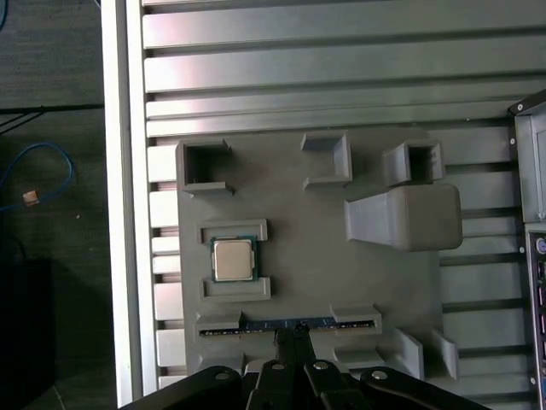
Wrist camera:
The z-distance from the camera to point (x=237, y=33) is 299 millimetres.
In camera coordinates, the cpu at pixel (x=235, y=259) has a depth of 272 millimetres.
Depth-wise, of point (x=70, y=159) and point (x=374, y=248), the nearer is point (x=374, y=248).
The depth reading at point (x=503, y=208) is 293 millimetres.
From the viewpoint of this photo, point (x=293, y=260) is 285 millimetres away.
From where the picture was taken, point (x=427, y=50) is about 297 millimetres away.
